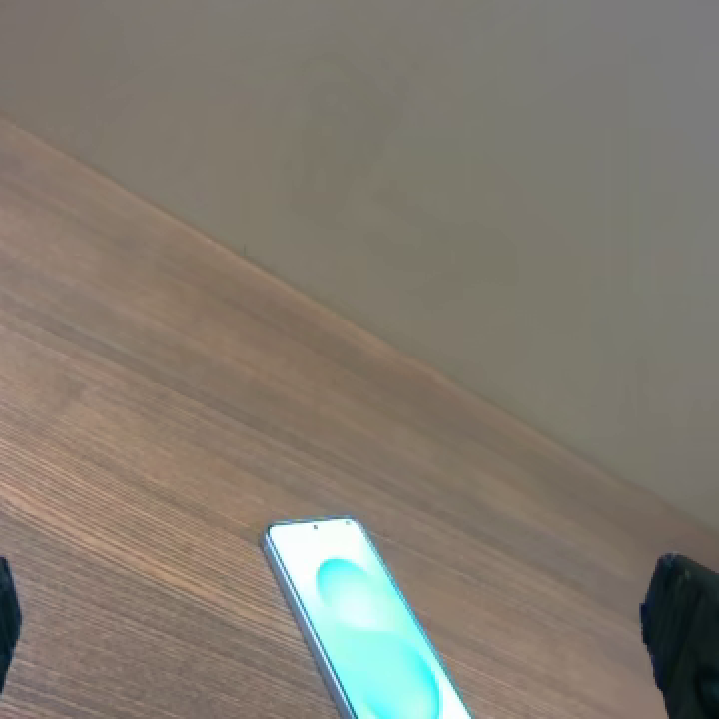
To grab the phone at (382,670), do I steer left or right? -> Going by the photo, right.
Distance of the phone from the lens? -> The camera is 31.3 cm from the phone.
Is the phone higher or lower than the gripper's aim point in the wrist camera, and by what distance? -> Should be 20.0 cm down.
